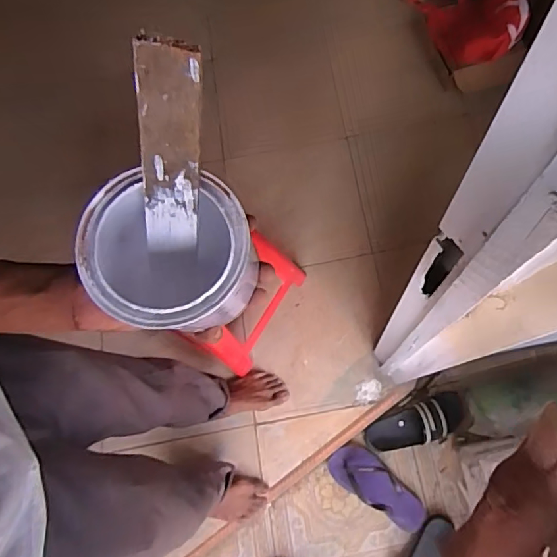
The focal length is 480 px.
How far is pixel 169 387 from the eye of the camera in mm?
900

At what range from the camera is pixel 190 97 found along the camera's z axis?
0.857 ft

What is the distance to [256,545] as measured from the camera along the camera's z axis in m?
1.327

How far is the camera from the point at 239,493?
1267 millimetres

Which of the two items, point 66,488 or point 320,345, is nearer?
point 66,488

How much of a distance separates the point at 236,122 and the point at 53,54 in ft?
3.342

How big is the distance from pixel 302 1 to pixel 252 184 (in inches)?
36.46

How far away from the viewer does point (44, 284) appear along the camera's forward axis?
422 mm

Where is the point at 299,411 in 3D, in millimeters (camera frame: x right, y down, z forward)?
(62, 347, 1323)

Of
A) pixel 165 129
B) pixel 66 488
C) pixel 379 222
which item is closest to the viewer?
pixel 165 129

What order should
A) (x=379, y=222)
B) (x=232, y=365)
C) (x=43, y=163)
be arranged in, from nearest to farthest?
(x=232, y=365)
(x=379, y=222)
(x=43, y=163)

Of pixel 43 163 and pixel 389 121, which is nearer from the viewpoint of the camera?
pixel 389 121

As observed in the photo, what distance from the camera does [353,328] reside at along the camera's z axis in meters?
1.357

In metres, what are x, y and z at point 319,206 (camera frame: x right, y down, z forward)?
(0.133, -0.231, 1.525)

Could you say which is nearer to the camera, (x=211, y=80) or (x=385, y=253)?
(x=385, y=253)

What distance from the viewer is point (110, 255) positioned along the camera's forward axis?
390mm

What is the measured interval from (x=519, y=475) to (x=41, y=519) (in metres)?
0.548

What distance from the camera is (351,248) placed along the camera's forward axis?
1426 mm

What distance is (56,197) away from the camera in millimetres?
2208

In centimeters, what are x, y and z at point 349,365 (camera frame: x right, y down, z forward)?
(19.7, 23.3, 133.1)

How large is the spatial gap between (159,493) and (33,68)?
6.601 ft

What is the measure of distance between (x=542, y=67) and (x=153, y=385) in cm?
80.9

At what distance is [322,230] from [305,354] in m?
0.379
